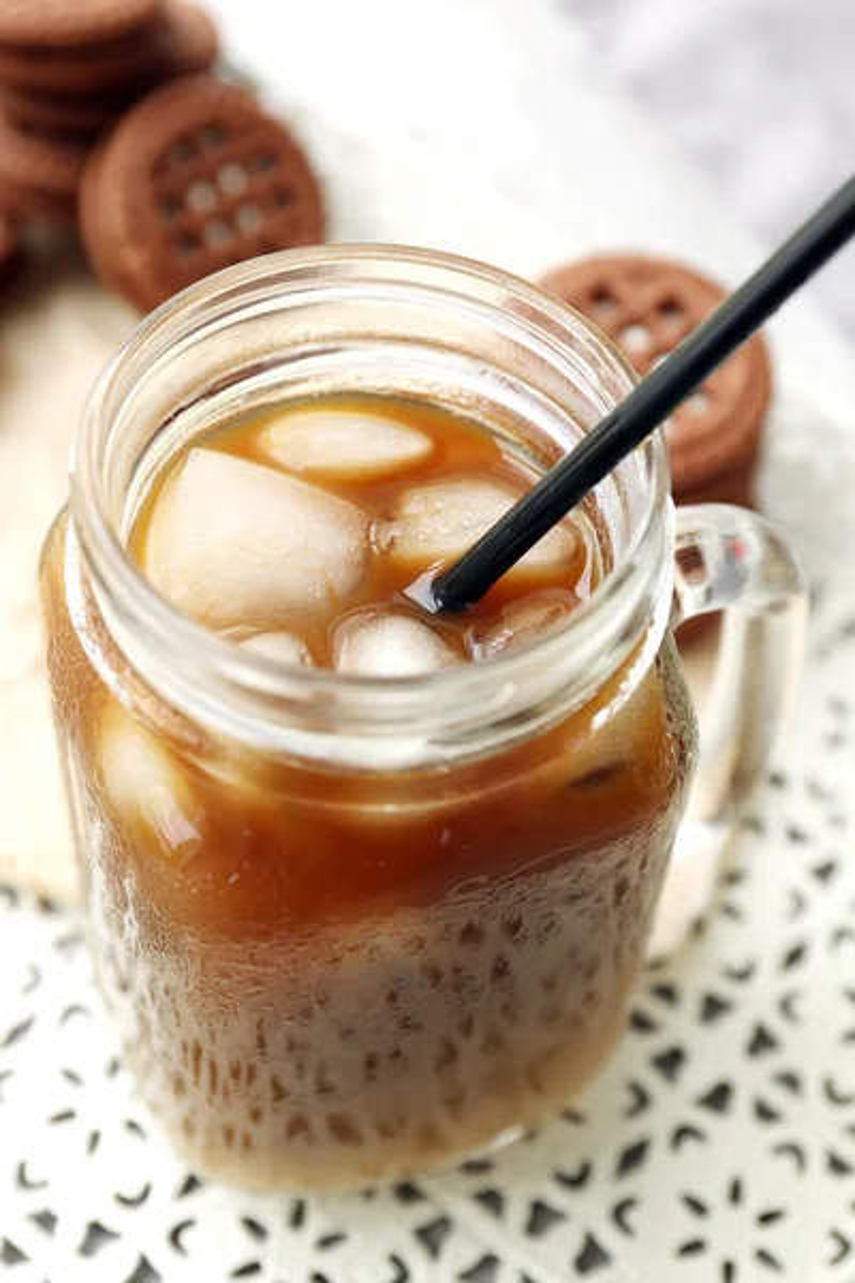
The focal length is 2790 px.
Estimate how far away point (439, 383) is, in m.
0.38
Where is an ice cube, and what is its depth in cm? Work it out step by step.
Position in the image: (251, 544)
Endpoints: (148, 531), (366, 557)
Size in pixels = √((366 - 148)² + (557 - 531)²) = 220 px
Real size ≈ 2.8 cm
Depth = focal length × real size / size in pixels = 2790 × 2.8 / 220 = 35.5 cm
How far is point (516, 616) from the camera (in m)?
0.35
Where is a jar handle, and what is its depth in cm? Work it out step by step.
Position in the image: (736, 689)
Endpoints: (672, 950), (753, 514)
Size in pixels = √((753 - 672)² + (950 - 514)²) = 443 px
Real size ≈ 6.5 cm
Depth = focal length × real size / size in pixels = 2790 × 6.5 / 443 = 40.9 cm
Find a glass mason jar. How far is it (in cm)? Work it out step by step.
Position in the image: (402, 805)
Endpoints: (351, 1183), (428, 253)
Size in pixels = √((428 - 351)² + (1183 - 253)²) = 933 px
Real size ≈ 11.9 cm
Depth = focal length × real size / size in pixels = 2790 × 11.9 / 933 = 35.6 cm
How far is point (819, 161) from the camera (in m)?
0.66
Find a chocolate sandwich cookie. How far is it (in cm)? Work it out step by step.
Position in the image: (193, 191)
Endpoints: (84, 240), (298, 146)
Size in pixels = √((298 - 84)² + (240 - 146)²) = 234 px
Real size ≈ 4.2 cm
Depth = focal length × real size / size in pixels = 2790 × 4.2 / 234 = 50.1 cm
